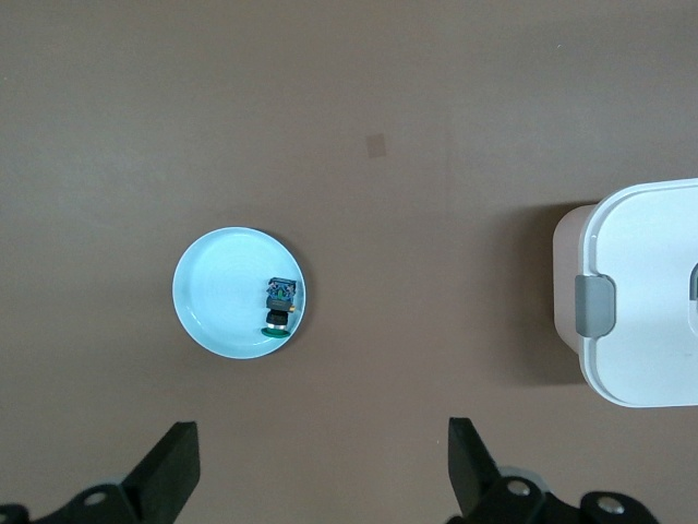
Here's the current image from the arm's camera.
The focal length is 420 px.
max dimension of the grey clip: 2.6 inches
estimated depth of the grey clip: 16.8 inches
